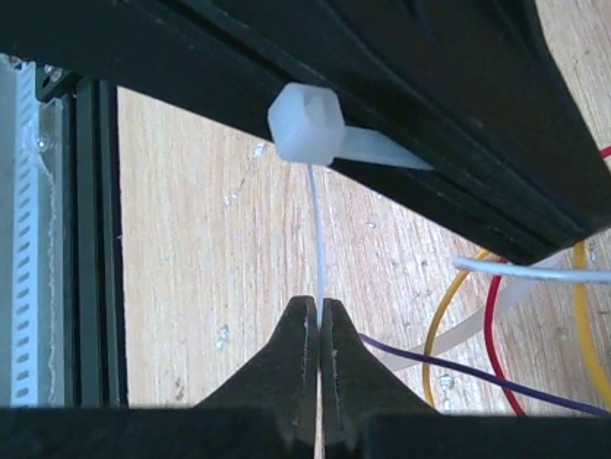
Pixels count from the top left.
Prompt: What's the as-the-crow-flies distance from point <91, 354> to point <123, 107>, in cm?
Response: 14.5 cm.

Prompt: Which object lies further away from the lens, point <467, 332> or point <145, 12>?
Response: Point <467, 332>.

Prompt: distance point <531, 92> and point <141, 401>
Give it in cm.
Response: 26.2 cm.

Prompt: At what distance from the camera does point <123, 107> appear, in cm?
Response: 35.0 cm.

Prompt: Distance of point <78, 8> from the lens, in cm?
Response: 7.0 cm.

